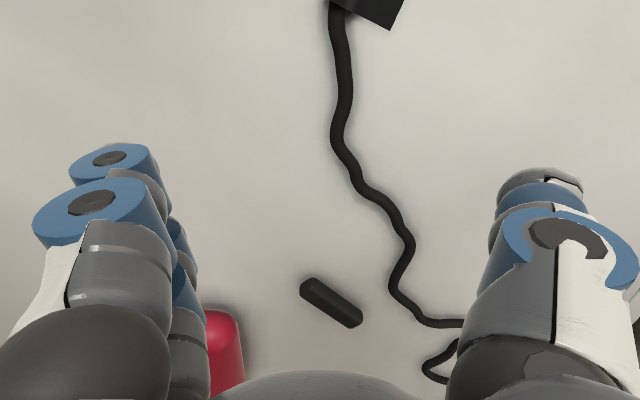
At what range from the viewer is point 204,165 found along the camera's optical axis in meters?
0.291

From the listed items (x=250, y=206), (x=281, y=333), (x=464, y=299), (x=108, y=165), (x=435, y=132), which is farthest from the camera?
(x=281, y=333)

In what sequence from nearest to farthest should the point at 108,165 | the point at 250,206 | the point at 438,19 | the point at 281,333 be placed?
1. the point at 108,165
2. the point at 438,19
3. the point at 250,206
4. the point at 281,333

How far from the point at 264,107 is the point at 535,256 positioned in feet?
0.751

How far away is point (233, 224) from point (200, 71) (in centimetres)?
15.6

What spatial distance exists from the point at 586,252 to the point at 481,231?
0.953ft

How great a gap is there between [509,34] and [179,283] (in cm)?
26.3

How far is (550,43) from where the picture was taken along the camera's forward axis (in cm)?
22.6

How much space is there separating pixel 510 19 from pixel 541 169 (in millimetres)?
176

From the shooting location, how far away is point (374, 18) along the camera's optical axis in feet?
0.714

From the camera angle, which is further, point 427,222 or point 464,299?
point 464,299

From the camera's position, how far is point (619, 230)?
32.9cm

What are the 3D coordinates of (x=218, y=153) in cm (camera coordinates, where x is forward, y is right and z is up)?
(28.4, -9.2, 4.2)

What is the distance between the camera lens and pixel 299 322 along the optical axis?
438 mm

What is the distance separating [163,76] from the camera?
245 mm

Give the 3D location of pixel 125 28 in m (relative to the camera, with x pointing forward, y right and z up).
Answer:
(0.225, -0.141, 0.124)

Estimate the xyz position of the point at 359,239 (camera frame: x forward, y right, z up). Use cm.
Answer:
(34.3, 4.3, -4.3)

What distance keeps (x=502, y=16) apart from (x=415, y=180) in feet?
0.459

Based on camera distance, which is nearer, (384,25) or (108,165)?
(108,165)

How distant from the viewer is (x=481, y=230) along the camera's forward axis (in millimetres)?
332

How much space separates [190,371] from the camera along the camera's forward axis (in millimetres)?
74

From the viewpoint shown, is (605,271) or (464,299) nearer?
(605,271)

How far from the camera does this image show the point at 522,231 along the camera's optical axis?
0.247 ft
